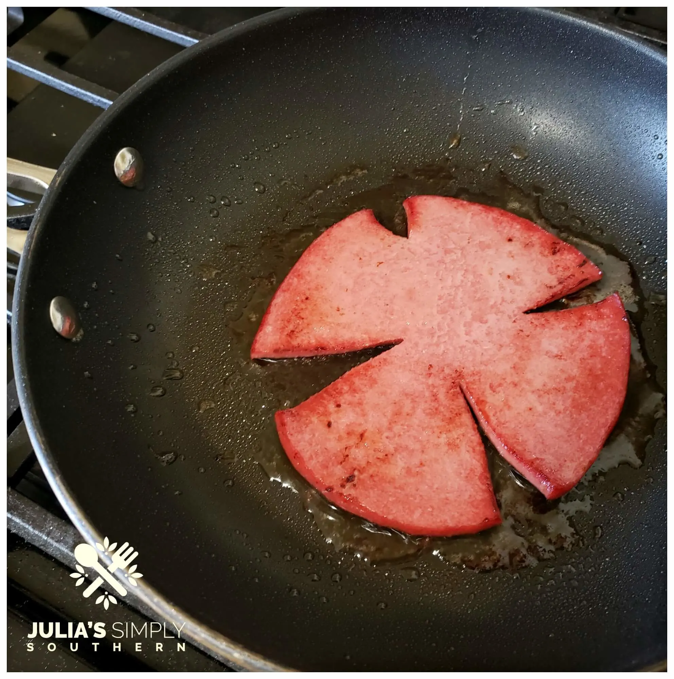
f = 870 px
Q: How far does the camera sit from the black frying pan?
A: About 30.0 centimeters from the camera.
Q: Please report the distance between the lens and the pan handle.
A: Somewhere near 30.3 centimeters.
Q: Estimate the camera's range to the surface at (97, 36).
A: Estimated at 35.5 centimeters.
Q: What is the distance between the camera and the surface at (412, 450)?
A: The camera is 26.4 centimeters from the surface at (412, 450).
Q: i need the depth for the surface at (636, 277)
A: About 29.3 centimeters.
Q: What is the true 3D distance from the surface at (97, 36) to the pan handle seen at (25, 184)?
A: roughly 8.8 centimeters
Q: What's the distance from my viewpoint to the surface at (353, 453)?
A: Close to 26.5 centimeters.
